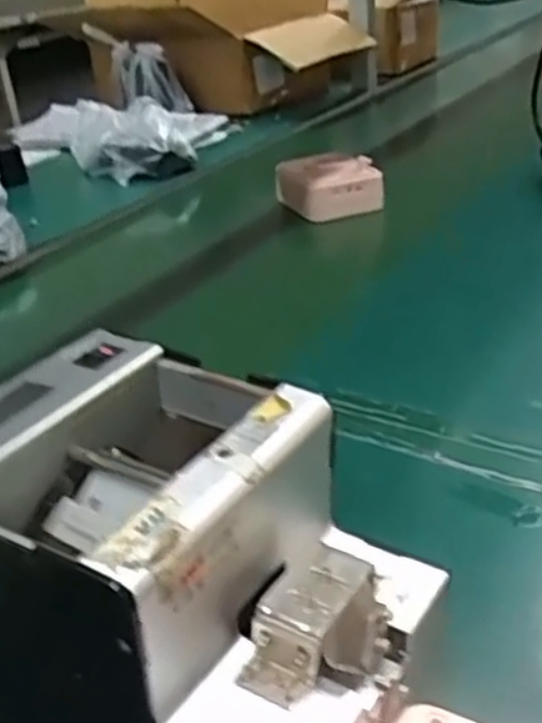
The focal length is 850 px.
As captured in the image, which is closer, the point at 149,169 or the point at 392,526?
the point at 392,526

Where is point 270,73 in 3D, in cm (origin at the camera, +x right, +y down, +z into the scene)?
(0.0, -49.3, 150.1)

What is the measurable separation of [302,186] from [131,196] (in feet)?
0.987

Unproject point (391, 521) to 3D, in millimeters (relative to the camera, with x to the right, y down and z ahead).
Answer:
(73, 96, 501)

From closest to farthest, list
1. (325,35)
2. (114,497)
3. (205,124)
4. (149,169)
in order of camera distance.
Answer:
(114,497) → (149,169) → (205,124) → (325,35)

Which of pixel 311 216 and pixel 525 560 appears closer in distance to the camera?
pixel 525 560

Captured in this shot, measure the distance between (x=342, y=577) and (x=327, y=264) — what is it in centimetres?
74.5

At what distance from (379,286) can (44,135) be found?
0.719 m

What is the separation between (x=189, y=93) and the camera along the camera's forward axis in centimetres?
150.7

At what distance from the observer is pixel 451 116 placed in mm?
1422

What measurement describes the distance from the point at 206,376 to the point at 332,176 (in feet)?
2.294

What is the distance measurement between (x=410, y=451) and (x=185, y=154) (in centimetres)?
77.5

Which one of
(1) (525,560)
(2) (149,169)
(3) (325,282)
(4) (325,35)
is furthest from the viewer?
(4) (325,35)

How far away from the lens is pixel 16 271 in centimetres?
93.6

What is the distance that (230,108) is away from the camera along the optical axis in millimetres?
1539

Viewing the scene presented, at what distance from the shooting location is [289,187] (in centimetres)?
106.5

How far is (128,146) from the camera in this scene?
1175 mm

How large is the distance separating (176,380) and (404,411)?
0.851ft

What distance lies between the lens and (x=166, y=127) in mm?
1194

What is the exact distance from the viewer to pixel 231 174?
4.091 feet

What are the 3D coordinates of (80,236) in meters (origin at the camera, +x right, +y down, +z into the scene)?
(-0.217, -0.141, 0.987)

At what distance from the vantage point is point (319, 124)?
1.411 metres

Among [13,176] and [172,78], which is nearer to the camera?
[13,176]
